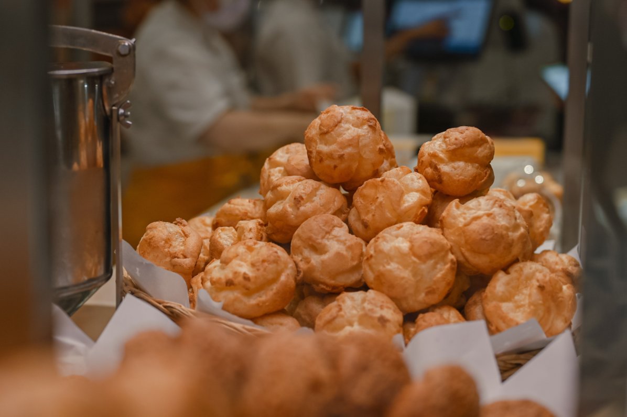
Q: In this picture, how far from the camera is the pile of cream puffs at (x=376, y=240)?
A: 910 millimetres
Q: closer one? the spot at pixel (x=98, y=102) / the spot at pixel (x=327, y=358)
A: the spot at pixel (x=327, y=358)
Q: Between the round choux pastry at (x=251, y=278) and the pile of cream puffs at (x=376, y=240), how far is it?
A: 114 millimetres
